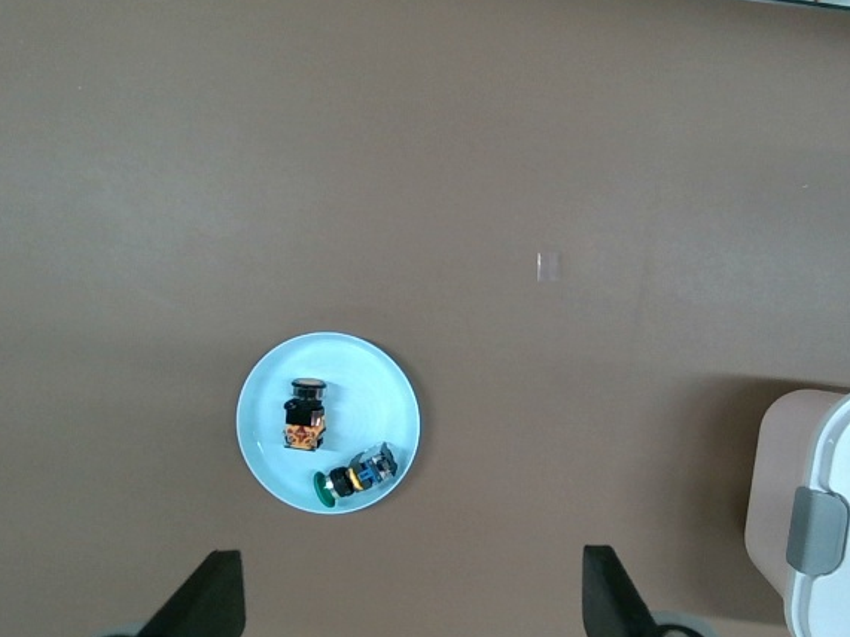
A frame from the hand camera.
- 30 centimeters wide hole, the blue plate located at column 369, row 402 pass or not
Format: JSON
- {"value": true}
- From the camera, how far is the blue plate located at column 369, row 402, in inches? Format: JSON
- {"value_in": 23.3}
